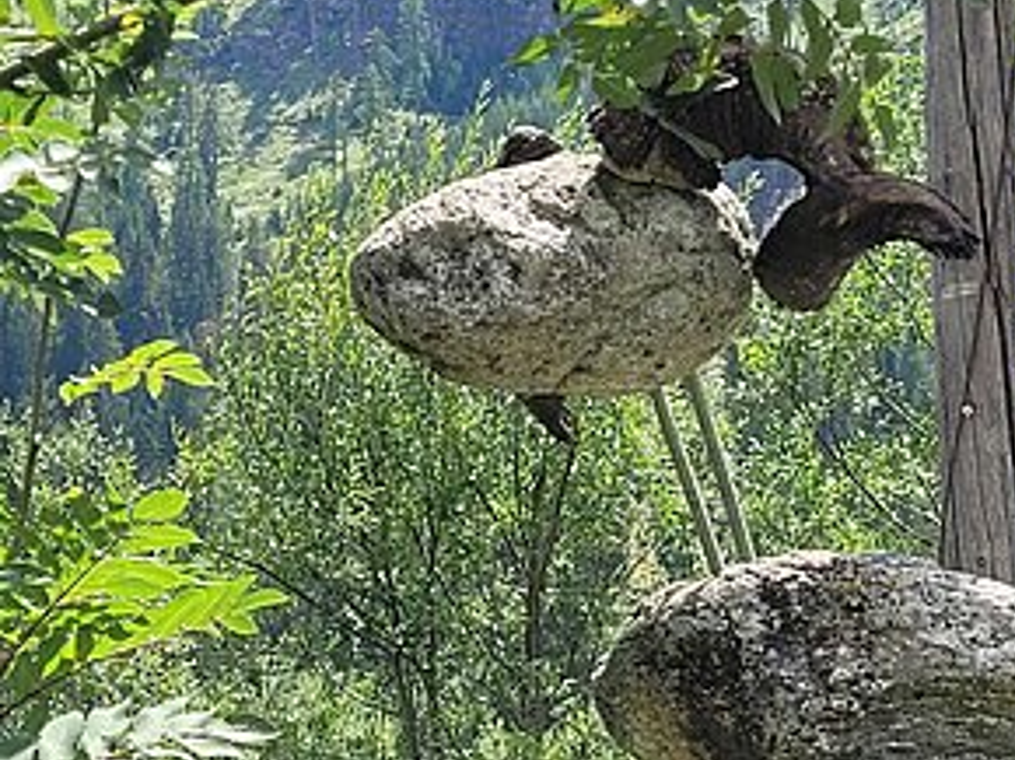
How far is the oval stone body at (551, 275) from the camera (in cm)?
182.8
